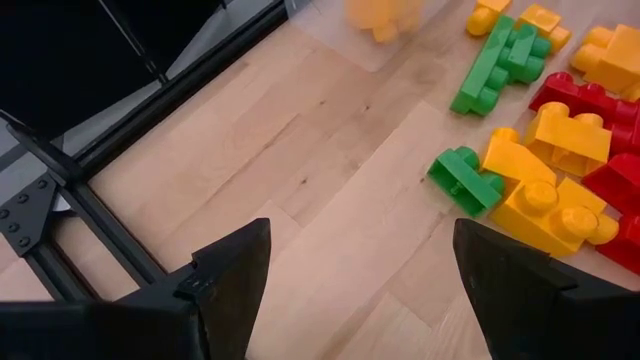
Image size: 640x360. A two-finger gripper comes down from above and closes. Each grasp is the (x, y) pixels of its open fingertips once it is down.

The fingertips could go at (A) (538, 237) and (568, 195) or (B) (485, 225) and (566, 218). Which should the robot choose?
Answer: A

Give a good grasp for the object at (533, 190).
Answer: [[533, 234], [564, 191]]

